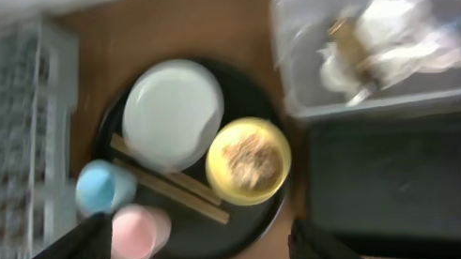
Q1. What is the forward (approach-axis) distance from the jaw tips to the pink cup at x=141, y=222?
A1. approximately 28.0 cm

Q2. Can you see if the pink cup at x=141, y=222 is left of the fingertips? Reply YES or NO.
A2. YES

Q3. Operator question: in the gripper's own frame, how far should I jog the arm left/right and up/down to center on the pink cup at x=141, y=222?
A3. left 8.8 cm and down 26.4 cm

